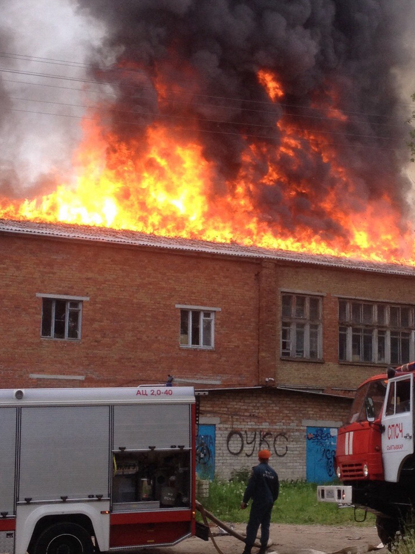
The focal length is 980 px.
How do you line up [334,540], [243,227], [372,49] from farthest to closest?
[372,49] → [243,227] → [334,540]

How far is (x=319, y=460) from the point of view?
30328 millimetres

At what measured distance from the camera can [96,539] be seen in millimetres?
13803

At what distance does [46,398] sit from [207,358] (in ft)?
53.5

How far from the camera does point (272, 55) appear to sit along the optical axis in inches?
1491

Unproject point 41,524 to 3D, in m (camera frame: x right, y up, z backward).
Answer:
(-2.28, -3.42, -13.83)

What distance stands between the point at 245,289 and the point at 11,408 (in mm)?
17570

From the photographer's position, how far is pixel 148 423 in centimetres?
1415

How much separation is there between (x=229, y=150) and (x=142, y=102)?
12.1 ft

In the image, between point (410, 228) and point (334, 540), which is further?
point (410, 228)

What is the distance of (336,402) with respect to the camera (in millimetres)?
30620

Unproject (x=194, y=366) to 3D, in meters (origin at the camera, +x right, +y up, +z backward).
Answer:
(-0.38, -2.72, -29.91)

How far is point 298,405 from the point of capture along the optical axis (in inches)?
1186

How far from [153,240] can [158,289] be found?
5.65ft

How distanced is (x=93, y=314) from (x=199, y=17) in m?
13.9

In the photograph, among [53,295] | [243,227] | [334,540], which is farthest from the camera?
[243,227]

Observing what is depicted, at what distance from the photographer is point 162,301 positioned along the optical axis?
29.7 metres

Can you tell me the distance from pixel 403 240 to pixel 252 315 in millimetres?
10799

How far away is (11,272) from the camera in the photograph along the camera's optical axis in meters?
27.9

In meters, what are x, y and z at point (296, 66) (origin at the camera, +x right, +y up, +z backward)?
(3.49, 8.27, -38.09)

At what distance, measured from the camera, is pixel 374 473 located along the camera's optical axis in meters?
13.8

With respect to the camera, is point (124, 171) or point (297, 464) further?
point (124, 171)

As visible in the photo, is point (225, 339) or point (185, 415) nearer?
point (185, 415)
